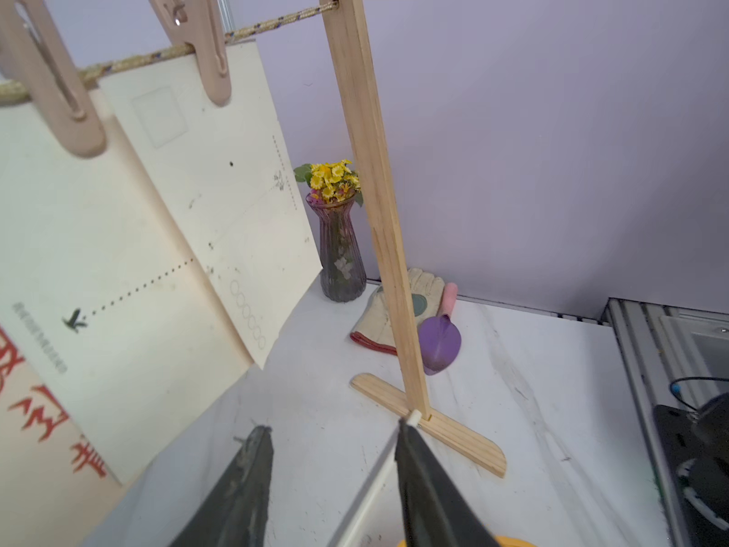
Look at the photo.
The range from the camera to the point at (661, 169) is 47.2 centimeters.
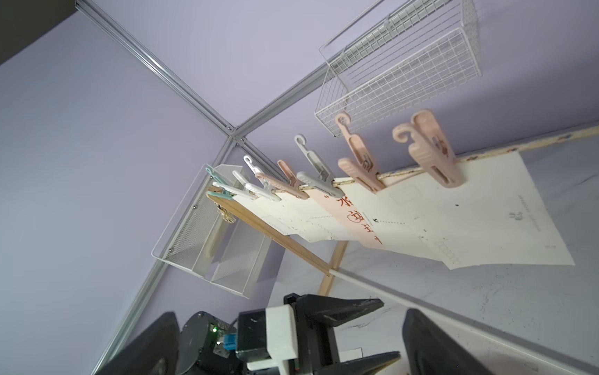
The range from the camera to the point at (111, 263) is 59.4 centimeters.
